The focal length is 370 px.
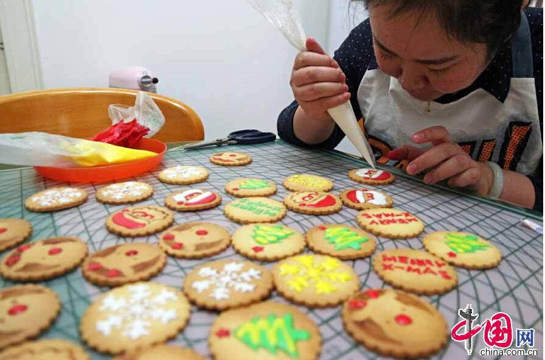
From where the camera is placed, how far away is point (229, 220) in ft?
1.71

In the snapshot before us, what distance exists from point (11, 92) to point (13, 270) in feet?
4.40

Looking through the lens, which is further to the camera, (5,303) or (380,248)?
(380,248)

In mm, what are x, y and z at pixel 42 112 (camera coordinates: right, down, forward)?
(-608, -178, 969)

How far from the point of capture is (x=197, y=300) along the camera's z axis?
0.34 meters

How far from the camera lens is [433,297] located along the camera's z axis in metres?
0.37

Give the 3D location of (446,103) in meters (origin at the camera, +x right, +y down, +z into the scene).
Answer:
(0.39, -0.17, 0.82)

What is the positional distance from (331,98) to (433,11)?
0.26 meters

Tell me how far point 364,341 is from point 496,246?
265 mm

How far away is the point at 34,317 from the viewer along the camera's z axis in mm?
313

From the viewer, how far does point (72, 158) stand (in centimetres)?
64

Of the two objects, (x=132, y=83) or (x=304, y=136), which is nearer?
(x=304, y=136)

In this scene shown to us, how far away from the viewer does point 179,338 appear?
0.31m

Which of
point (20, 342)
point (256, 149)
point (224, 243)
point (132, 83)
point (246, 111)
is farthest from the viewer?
point (246, 111)

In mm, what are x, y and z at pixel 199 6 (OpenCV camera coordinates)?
(-321, -760, 1609)

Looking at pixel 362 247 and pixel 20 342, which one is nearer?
pixel 20 342

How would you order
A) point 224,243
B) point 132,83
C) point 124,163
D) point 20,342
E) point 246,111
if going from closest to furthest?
point 20,342
point 224,243
point 124,163
point 132,83
point 246,111

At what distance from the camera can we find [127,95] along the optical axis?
1055 mm

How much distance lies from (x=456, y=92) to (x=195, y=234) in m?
0.65

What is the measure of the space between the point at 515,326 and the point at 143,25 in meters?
1.60

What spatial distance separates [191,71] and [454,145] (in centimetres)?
130

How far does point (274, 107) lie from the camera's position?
78.5 inches

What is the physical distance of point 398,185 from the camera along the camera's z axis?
0.69 m
